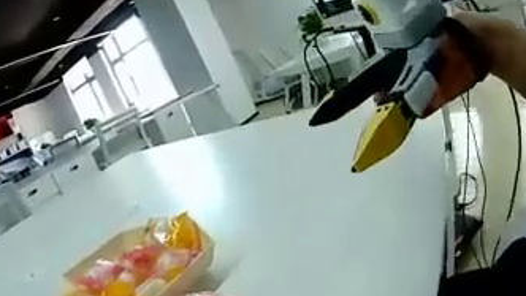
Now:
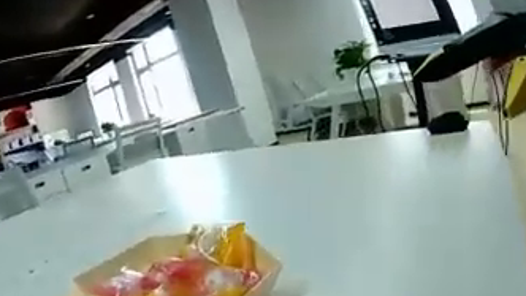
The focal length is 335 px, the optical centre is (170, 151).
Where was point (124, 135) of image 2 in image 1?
[105, 130]
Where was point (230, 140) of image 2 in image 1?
[209, 118]
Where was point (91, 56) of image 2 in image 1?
[62, 56]
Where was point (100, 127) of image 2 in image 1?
[83, 124]
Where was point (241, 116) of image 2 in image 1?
[217, 93]
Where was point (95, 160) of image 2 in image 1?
[82, 159]
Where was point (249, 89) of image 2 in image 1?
[221, 65]
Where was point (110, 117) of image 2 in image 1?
[91, 113]
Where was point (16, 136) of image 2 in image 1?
[3, 147]
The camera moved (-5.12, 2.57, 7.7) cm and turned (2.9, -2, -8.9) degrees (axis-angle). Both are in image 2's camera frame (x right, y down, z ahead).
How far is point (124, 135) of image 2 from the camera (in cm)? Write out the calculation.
Same point in image 1: (105, 130)
Lens distortion: small
Corrected for the turn = (105, 130) rotated by (-2.9, 2, 8.9) degrees = (120, 138)
Disparity in x = 120 − 124 = -4 px, too small to triangulate
Estimated depth ≈ 293.4 cm
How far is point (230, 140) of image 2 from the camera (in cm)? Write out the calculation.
Same point in image 1: (209, 118)
Lens distortion: small
Corrected for the turn = (209, 118) rotated by (-2.9, 2, 8.9) degrees = (224, 142)
Disparity in x = 224 − 230 = -6 px, too small to triangulate
Estimated depth ≈ 393.4 cm
